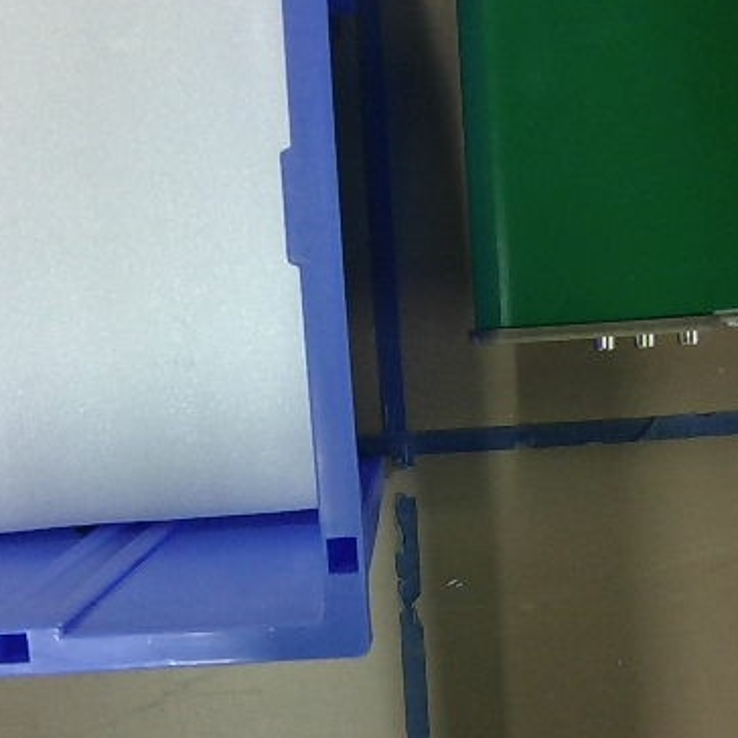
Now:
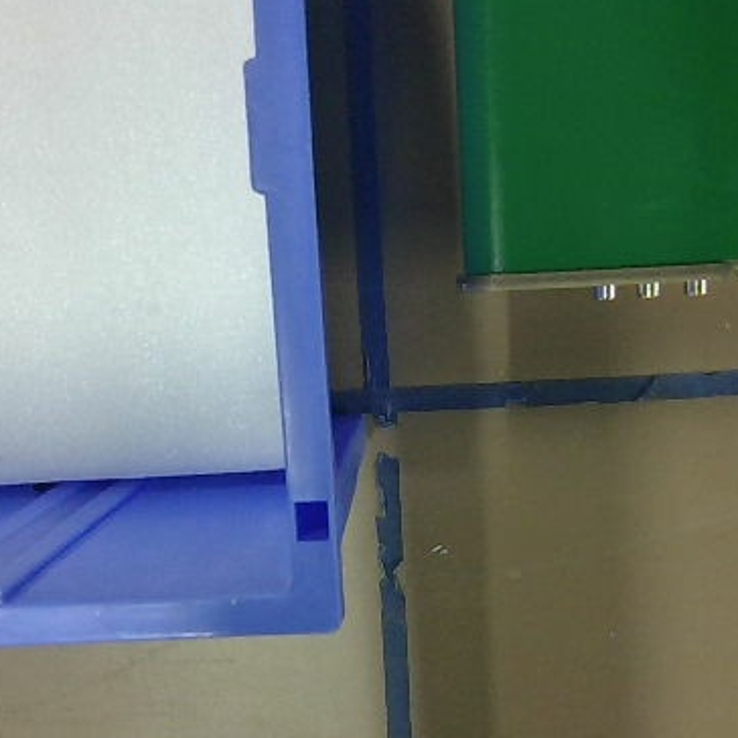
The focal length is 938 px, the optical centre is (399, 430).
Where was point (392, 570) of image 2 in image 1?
[411, 603]
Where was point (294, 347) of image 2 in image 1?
[326, 400]
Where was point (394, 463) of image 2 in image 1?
[411, 502]
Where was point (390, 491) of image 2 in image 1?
[408, 528]
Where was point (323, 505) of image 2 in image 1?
[352, 541]
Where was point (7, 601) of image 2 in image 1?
[66, 632]
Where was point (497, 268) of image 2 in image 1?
[505, 323]
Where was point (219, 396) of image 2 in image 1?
[250, 442]
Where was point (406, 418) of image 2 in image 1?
[422, 460]
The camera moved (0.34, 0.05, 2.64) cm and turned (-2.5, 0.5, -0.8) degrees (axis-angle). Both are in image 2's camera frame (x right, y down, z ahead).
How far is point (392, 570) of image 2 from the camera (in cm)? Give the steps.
Match in image 1: (411, 603)
Lens distortion: small
Corrected for the turn = (411, 603) rotated by (2.5, -0.5, 0.8) degrees = (401, 561)
Shift in x = 401 - 392 = 9 px, too small to triangulate
Depth ≈ 37.9 cm
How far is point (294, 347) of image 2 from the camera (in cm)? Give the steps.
Match in image 1: (326, 400)
Lens distortion: small
Corrected for the turn = (326, 400) rotated by (2.5, -0.5, 0.8) degrees = (318, 358)
Shift in x = 318 - 294 = 24 px
Pixels from centre = 318 - 399 = -81 px
Depth = (focal length × move right - pixels from centre × move ahead) / shift = (938 × 0.34 - (-81) × 2.64) / 24 = (318.92 - (-213.84)) / 24 = 532.76 / 24 = 22.2 cm
